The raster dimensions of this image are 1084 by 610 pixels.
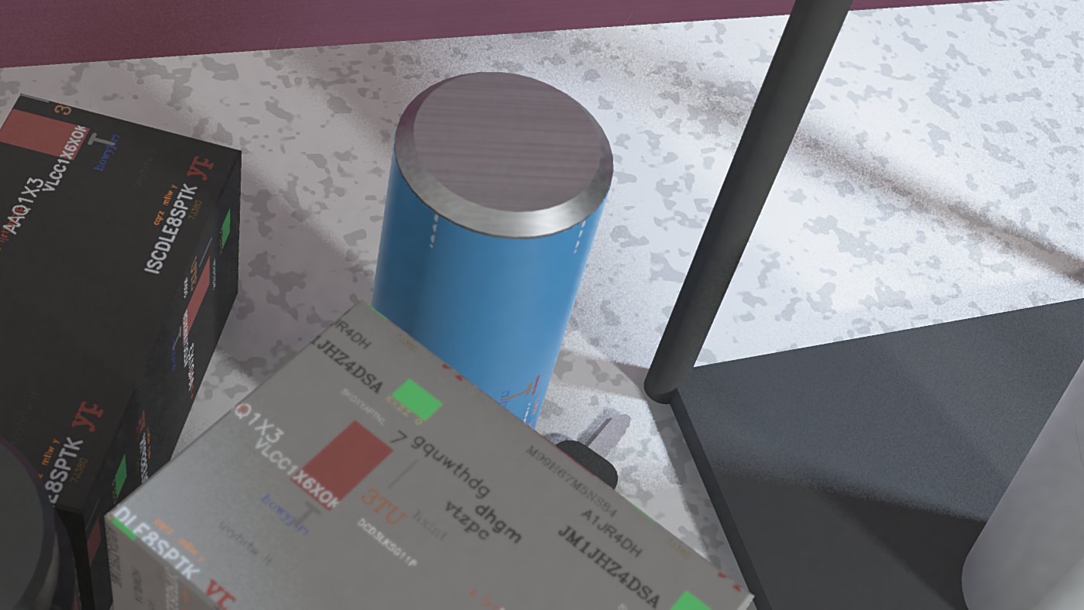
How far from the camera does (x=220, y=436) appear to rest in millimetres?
273

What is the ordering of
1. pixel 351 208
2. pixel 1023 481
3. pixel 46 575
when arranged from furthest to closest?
pixel 351 208, pixel 1023 481, pixel 46 575

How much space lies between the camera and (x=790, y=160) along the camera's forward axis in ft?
1.877

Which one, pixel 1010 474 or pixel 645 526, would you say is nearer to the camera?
pixel 645 526

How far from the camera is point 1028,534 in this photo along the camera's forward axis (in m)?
0.417

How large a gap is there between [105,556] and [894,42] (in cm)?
37.7

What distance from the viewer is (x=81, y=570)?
388 mm

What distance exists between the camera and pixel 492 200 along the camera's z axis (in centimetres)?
35.7

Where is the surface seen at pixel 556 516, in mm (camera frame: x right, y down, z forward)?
(3, 37, 275)

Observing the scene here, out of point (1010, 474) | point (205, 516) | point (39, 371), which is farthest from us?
point (1010, 474)

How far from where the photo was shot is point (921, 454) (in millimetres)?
490

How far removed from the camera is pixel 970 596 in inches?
17.95

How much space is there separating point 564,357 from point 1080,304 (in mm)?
185

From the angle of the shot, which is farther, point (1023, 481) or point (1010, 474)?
point (1010, 474)

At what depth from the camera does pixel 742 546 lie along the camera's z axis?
46.1cm

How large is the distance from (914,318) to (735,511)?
0.115 metres

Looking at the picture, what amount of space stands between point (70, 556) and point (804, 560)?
0.745 feet

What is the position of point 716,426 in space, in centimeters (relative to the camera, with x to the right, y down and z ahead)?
(5.4, 3.8, 48.3)

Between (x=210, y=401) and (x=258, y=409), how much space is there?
0.197 m

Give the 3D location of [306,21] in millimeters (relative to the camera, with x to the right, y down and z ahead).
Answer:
(-105, -127, 696)

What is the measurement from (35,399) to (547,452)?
158mm

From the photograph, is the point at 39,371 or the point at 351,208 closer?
the point at 39,371

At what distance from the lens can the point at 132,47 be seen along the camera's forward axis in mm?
681
